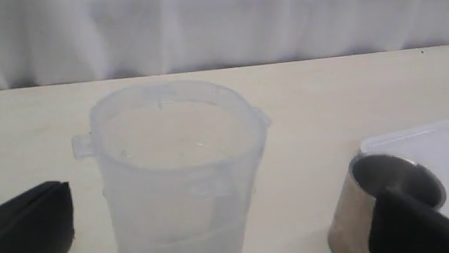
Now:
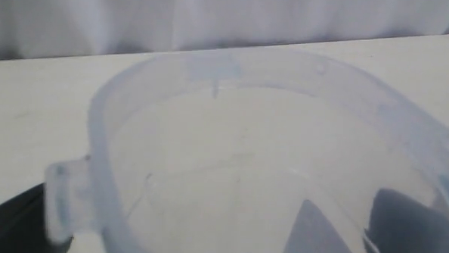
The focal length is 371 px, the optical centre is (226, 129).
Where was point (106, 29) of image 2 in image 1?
[106, 59]
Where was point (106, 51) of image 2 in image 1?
[106, 77]
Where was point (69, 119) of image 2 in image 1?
[77, 132]
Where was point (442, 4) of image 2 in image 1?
[397, 24]
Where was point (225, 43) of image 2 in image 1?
[207, 66]
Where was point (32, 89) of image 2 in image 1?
[48, 110]
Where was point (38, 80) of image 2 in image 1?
[52, 103]
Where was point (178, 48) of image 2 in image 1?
[167, 72]
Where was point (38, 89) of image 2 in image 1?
[52, 110]
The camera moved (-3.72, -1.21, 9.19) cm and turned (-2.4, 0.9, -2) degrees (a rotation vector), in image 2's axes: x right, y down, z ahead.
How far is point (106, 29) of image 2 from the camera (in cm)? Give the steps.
Match in image 1: (106, 59)
Lens distortion: small
Corrected for the turn = (106, 59) rotated by (2.4, -0.9, 2) degrees = (101, 38)
Disparity in y = 38 - 29 = 9 px, too small to triangulate
Estimated depth ~ 45.5 cm
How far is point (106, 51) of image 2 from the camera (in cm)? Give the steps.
Match in image 1: (106, 77)
Lens distortion: small
Corrected for the turn = (106, 77) rotated by (2.4, -0.9, 2) degrees = (101, 56)
Disparity in x = 101 - 106 = -5 px, too small to triangulate
Estimated depth ~ 46.8 cm
